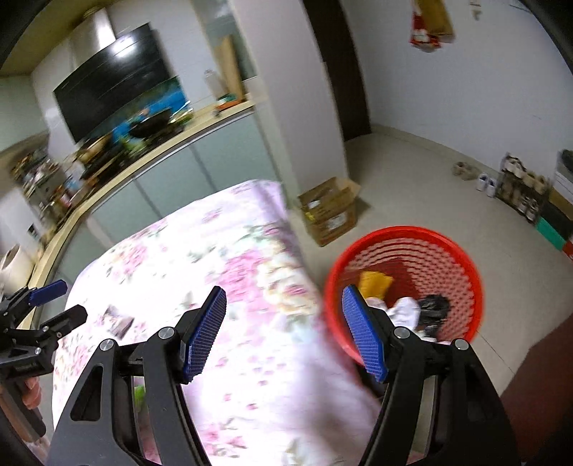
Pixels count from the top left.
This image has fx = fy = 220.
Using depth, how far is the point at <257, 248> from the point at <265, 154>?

Roughly 1.043 m.

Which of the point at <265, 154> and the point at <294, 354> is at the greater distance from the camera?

The point at <265, 154>.

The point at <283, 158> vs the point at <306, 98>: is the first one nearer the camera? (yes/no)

No.

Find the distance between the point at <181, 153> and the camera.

Roughly 1.024 m.

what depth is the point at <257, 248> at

Roughly 0.325 m.

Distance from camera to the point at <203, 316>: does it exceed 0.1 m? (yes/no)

No.

